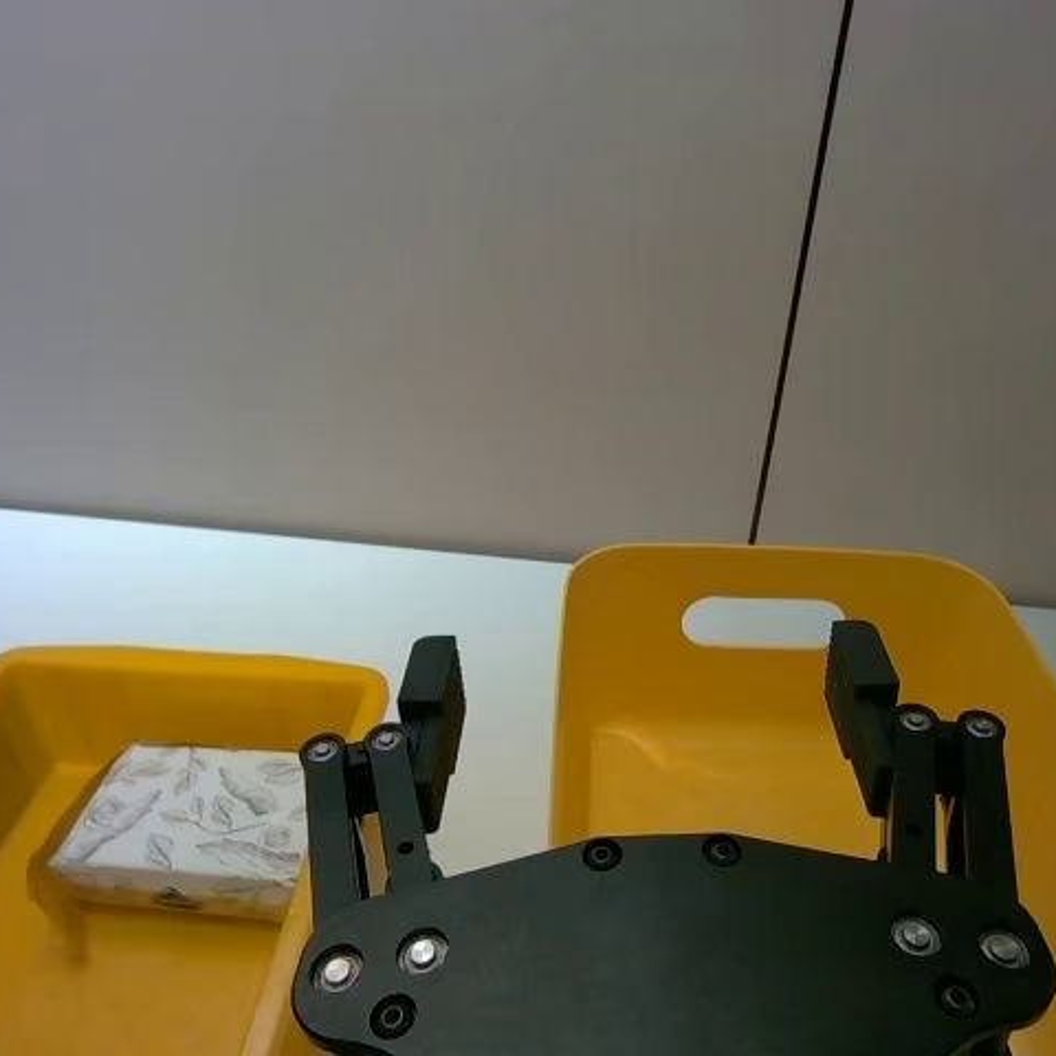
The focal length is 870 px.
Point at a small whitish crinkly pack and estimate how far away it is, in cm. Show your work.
Location: (183, 826)
Opposite edges: (173, 908), (185, 745)
Size in the image = √((185 - 173)² + (908 - 745)²) = 163 px
Actual size ≈ 6.4 cm
Distance from the camera = focal length · actual size / size in the image = 870 · 6.4 / 163 = 34.2 cm
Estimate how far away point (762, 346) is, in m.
0.472
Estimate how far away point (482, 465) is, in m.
0.532
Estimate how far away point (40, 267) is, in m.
0.471
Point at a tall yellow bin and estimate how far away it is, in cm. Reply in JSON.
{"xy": [683, 735], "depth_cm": 45.8}
